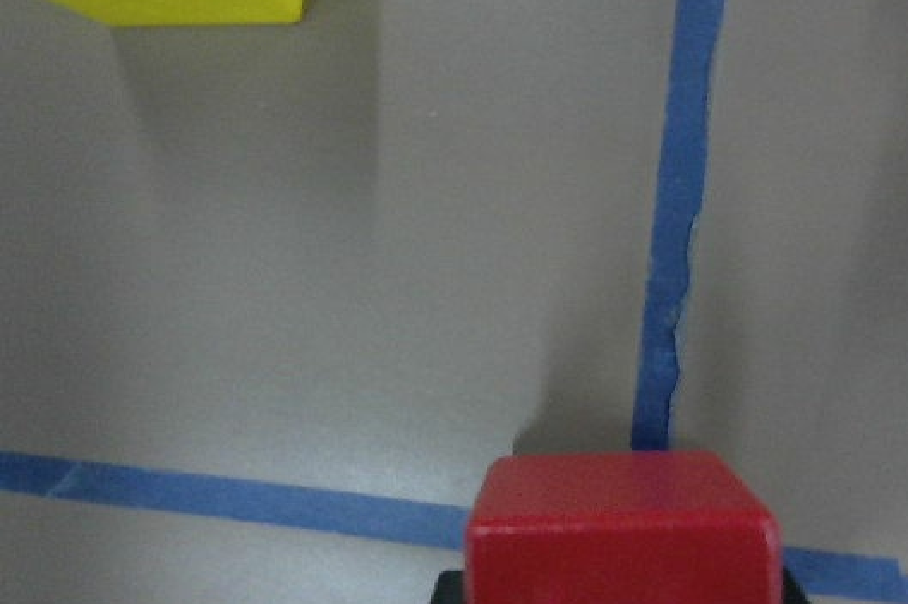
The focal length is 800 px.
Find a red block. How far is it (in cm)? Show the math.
Pixel: (623, 572)
Edges: (467, 593), (780, 593)
Size in pixels = 780 - 467 = 313 px
True size ≈ 4.8 cm
Depth = focal length × true size / size in pixels = 800 × 4.8 / 313 = 12.3 cm
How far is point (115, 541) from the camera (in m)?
0.191
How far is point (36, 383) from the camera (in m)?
0.191
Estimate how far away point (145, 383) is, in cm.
18.8
